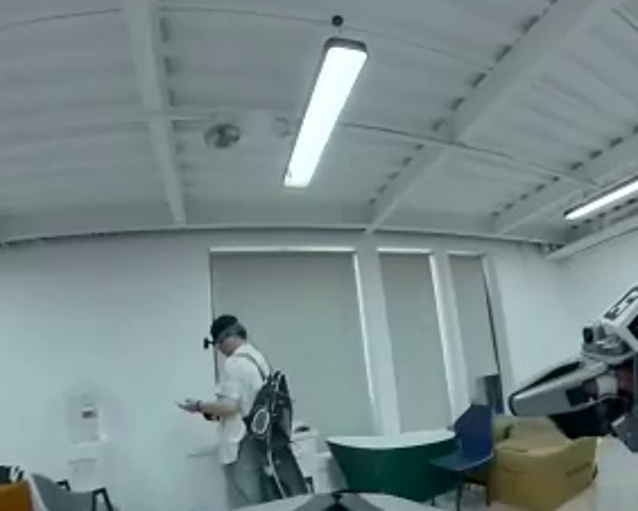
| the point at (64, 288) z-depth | 3.03 meters. |
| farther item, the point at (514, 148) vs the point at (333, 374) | The point at (333, 374). |
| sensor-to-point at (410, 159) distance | 3.05 meters. |
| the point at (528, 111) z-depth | 2.42 meters. |
